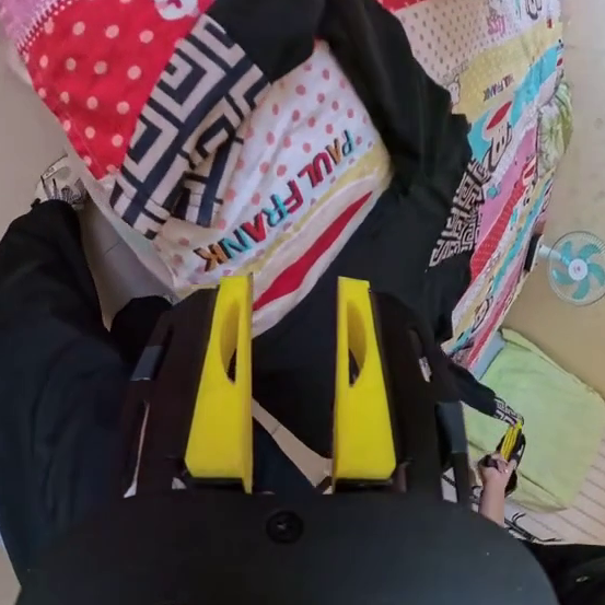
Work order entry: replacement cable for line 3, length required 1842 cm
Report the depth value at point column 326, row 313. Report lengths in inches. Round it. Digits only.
18
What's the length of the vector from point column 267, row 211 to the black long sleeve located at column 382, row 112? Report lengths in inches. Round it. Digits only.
8
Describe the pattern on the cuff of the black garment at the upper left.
It has a black and white geometric pattern of angular, maze-like lines.
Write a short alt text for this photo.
A gripper with yellow fingers hovers over a black garment spread on a colorful printed bed cover, with a fan in the background.
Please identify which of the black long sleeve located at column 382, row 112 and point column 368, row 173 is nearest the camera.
black long sleeve located at column 382, row 112
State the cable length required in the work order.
1842 cm
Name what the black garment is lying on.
A colorful printed cover
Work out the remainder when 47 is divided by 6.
5
